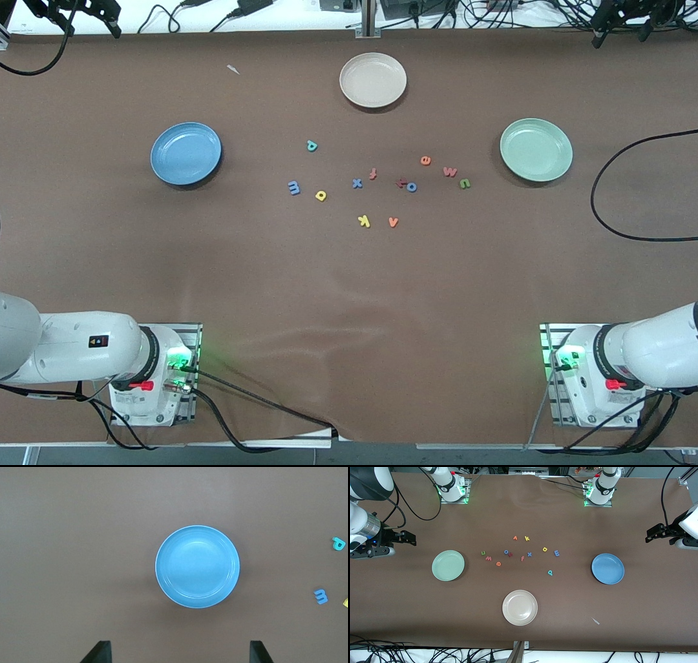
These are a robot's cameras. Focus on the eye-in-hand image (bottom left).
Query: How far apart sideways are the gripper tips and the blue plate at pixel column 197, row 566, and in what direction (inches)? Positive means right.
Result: 0.5
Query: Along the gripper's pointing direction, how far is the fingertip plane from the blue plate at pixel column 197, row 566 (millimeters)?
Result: 406
